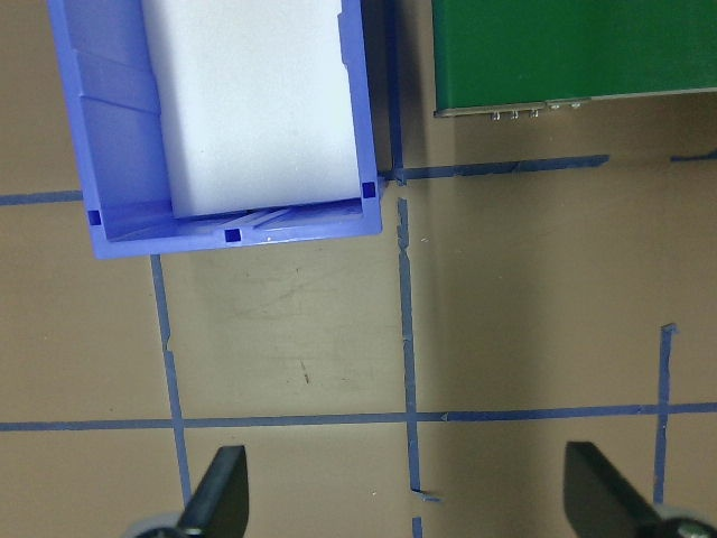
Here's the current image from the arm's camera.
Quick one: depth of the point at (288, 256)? 49 cm.
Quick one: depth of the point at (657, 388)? 49 cm.
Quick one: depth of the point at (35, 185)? 50 cm.
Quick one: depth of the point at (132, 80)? 41 cm.
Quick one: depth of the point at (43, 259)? 51 cm.
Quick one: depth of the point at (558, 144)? 45 cm.
